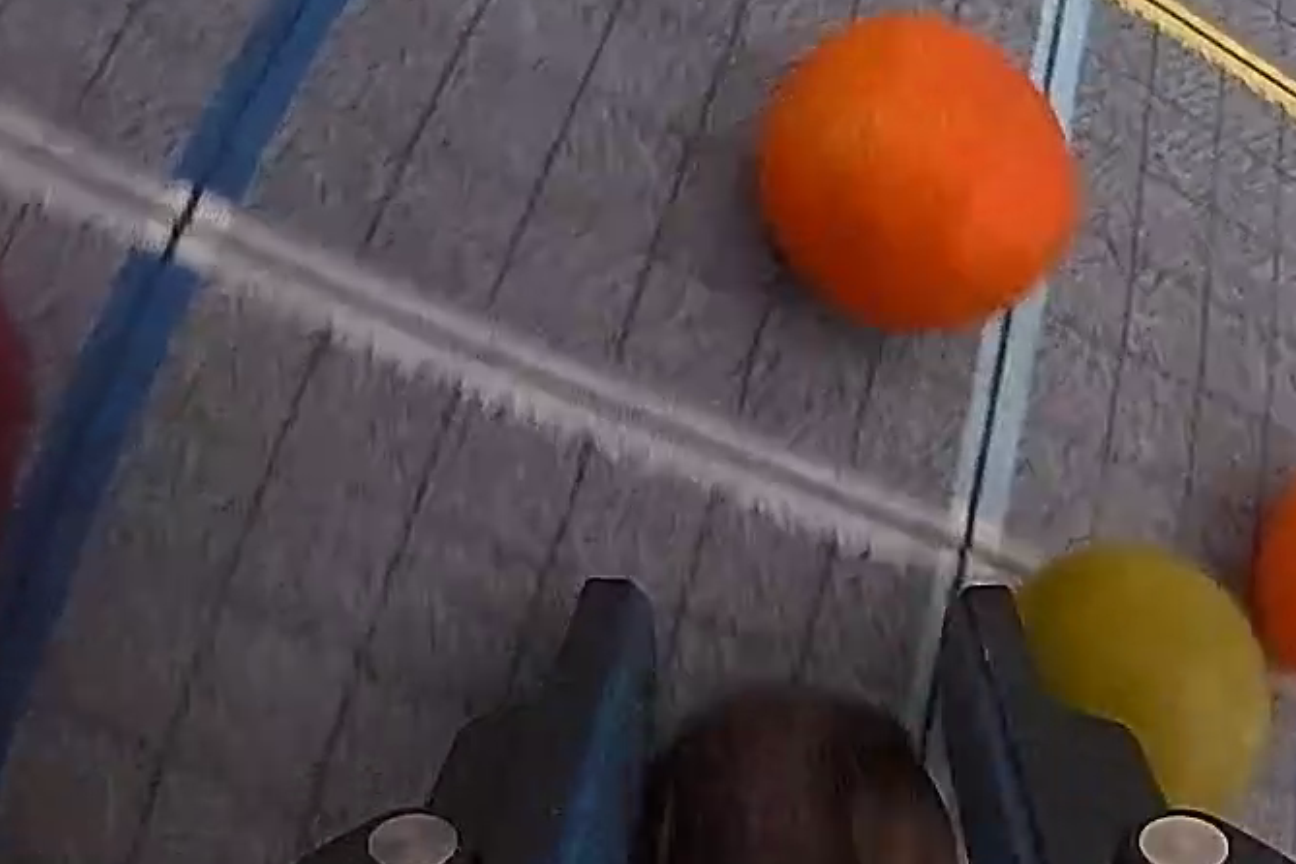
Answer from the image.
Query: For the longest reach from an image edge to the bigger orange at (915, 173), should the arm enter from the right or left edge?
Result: Left
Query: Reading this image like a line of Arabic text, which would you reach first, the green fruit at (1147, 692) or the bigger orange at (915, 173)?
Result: The green fruit
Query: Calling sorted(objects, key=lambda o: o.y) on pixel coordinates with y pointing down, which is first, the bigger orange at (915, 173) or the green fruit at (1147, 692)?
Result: The bigger orange
